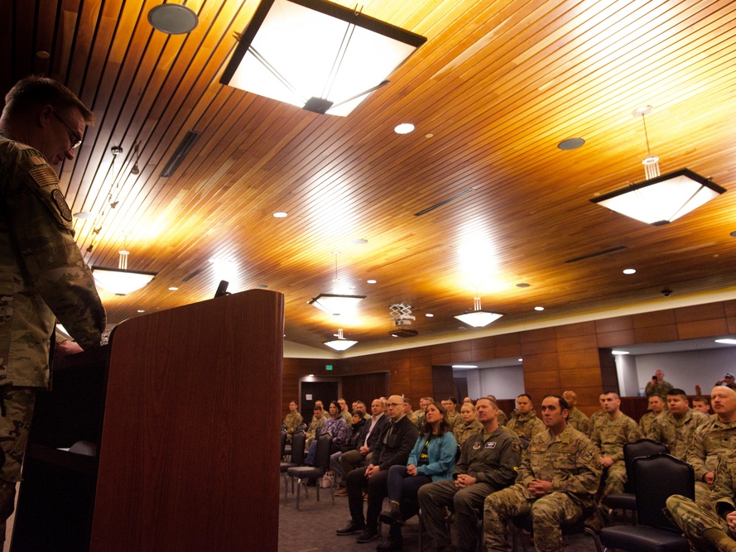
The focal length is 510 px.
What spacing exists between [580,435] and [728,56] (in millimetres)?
3113

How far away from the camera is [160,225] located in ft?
23.1

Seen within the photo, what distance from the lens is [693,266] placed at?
896 cm

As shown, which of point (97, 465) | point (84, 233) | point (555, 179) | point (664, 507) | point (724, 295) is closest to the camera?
point (97, 465)

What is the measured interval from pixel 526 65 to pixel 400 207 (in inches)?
111

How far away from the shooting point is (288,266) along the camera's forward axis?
9063 mm

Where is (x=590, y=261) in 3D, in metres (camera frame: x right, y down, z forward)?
(3.80, -0.24, 8.77)

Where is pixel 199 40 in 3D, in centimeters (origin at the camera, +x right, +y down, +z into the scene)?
(-119, -166, 356)

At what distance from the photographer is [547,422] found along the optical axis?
435 centimetres

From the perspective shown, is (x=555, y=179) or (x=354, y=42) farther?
(x=555, y=179)

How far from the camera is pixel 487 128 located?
15.7 ft

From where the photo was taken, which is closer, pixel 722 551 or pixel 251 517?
pixel 251 517

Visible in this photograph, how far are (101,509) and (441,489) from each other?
3999 mm

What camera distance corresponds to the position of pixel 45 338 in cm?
116

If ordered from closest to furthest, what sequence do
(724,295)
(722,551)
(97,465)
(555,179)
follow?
(97,465), (722,551), (555,179), (724,295)

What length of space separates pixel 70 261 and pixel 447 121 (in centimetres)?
400

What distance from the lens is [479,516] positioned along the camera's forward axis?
14.0 feet

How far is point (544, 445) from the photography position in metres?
4.29

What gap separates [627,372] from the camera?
1517 cm

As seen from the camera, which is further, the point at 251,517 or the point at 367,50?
the point at 367,50

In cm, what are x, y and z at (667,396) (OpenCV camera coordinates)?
(347, 140, 597)

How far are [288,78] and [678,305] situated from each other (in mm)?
10530

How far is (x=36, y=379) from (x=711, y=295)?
12154 millimetres
